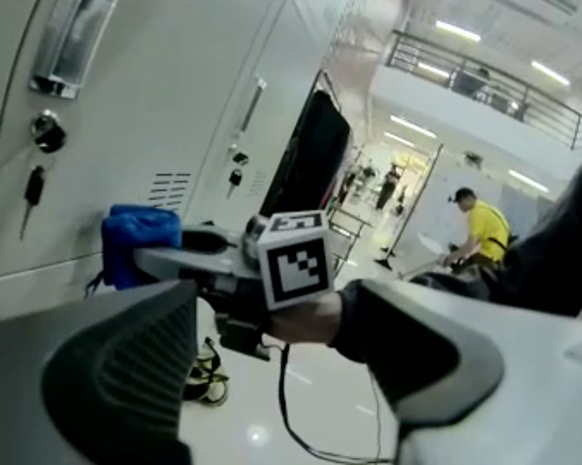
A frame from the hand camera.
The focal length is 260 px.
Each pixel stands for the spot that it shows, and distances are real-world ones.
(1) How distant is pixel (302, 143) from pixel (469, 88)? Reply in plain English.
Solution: The distance separating pixel (469, 88) and pixel (302, 143) is roughly 159.1 in.
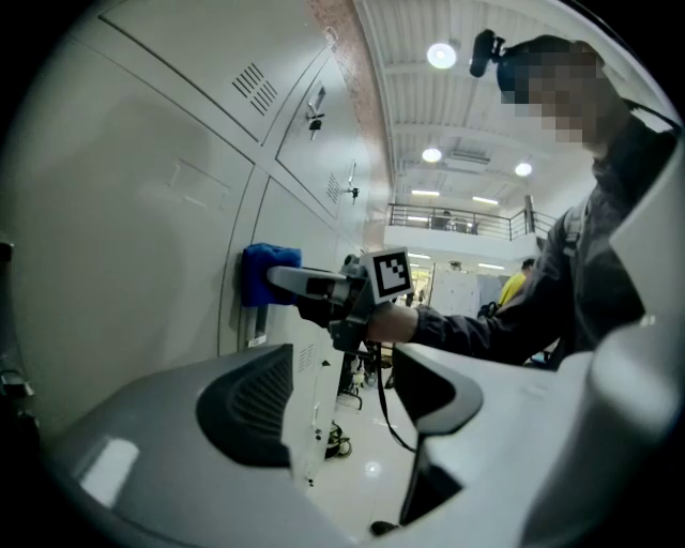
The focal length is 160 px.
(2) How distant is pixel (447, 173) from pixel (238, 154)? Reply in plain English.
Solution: The distance separating pixel (238, 154) and pixel (447, 173) is roughly 218.4 in.
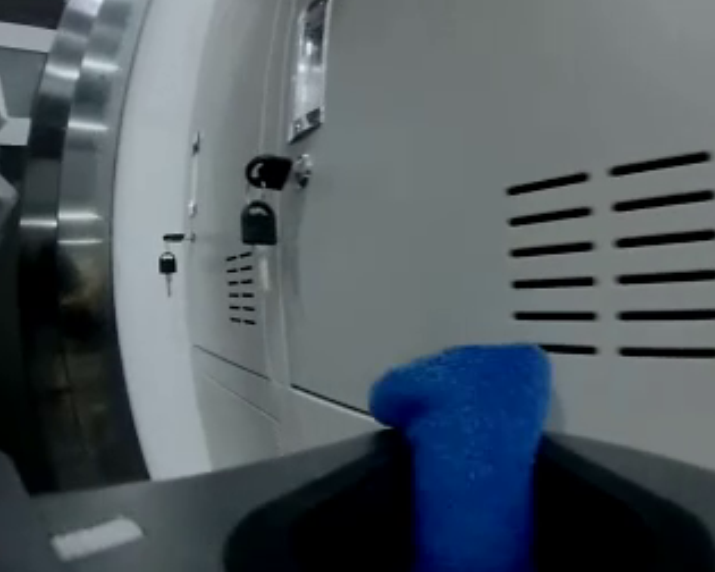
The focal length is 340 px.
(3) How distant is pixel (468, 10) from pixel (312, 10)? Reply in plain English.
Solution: The distance separating pixel (312, 10) and pixel (468, 10) is roughly 6.2 in.
